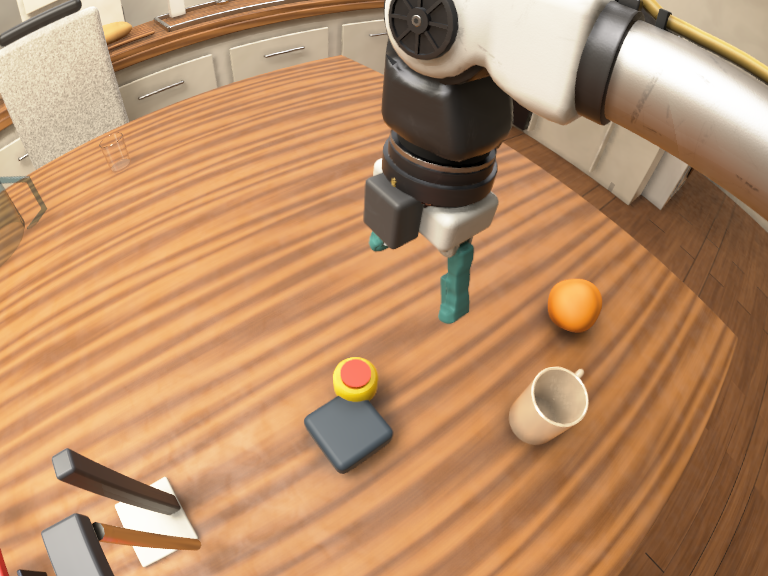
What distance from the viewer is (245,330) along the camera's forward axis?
0.595m

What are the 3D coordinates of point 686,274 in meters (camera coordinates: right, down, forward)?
(1.858, -0.083, 1.888)

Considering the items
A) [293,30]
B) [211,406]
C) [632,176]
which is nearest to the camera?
[211,406]

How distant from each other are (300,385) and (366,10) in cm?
239.2

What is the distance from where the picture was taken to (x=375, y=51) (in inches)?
89.08

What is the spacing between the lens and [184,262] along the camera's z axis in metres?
0.671

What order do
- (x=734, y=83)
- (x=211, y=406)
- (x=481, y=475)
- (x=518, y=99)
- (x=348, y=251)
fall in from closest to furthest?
(x=734, y=83) → (x=518, y=99) → (x=481, y=475) → (x=211, y=406) → (x=348, y=251)

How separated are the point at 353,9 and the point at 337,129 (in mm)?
1552

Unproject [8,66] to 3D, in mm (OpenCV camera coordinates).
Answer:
(-1374, -810, 772)

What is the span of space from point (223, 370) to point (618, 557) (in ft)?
2.159

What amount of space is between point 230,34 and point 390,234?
6.871 feet

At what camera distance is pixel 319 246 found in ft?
2.346

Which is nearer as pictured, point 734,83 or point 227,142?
point 734,83

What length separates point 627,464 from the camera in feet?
1.589

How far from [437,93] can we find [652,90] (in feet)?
0.311

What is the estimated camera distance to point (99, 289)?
61.8cm

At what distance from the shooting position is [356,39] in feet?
6.920

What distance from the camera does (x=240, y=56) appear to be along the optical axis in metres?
1.746

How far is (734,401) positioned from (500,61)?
2259mm

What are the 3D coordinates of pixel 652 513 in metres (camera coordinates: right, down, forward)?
(0.417, 0.350, 0.431)

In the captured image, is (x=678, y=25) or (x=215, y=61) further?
(x=215, y=61)

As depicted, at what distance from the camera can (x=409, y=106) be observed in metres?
0.178

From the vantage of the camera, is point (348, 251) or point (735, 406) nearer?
point (348, 251)
